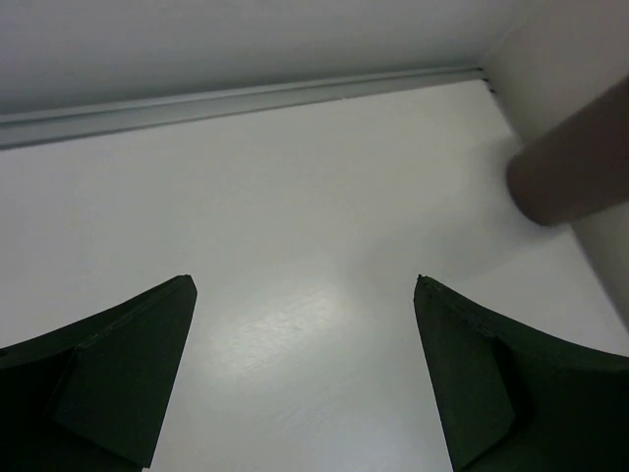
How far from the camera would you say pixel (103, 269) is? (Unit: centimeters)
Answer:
42.3
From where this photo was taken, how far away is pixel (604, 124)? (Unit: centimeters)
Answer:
57.4
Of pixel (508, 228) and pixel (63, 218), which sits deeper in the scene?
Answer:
pixel (508, 228)
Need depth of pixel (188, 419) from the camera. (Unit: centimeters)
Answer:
40.5
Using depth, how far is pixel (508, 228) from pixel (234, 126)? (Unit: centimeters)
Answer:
50.8
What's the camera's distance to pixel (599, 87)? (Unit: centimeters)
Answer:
72.3
